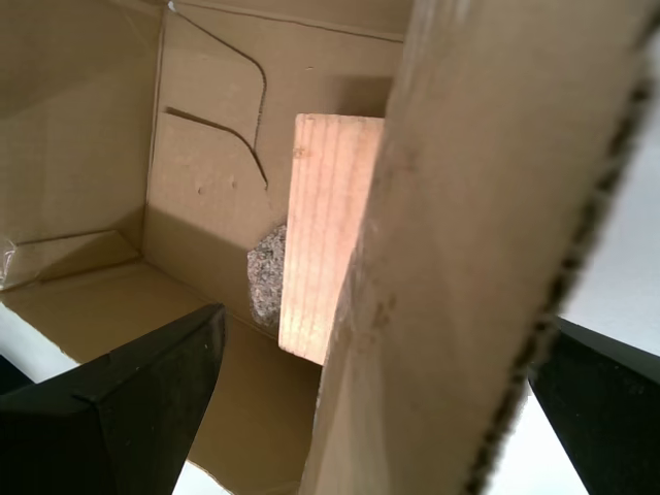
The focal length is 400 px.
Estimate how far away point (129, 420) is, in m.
0.063
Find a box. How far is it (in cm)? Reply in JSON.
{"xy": [147, 112], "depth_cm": 28.7}
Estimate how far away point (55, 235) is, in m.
0.261
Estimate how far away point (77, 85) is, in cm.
24.0
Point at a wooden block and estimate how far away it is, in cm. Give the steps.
Position in the image: (335, 146)
Edge pixels: (319, 363), (340, 115)
Apparent size = √((340 − 319)² + (363 − 115)²) = 249 px
True size ≈ 12.3 cm
Distance = focal length × true size ÷ apparent size = 400 × 12.3 ÷ 249 = 19.8 cm
